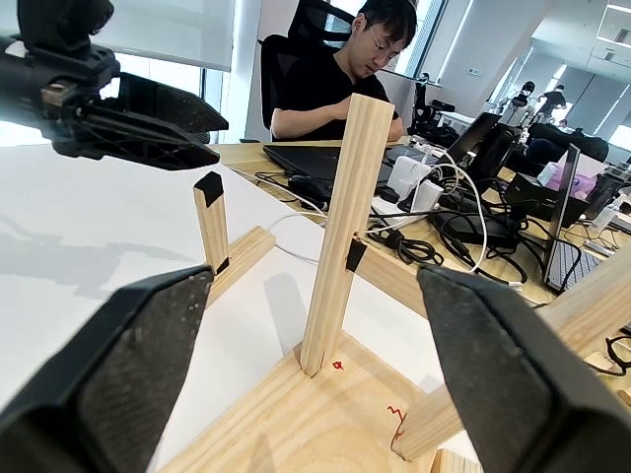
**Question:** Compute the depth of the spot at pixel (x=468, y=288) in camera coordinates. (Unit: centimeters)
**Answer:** 7.2 cm

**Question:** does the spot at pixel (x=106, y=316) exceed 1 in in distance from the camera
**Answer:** yes

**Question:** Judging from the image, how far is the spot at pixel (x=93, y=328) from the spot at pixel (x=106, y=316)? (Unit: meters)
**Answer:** 0.004 m

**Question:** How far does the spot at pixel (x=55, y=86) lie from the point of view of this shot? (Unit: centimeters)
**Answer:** 16.9 cm

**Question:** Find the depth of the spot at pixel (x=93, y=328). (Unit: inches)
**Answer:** 2.3 in

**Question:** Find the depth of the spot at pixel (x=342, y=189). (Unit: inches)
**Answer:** 8.1 in

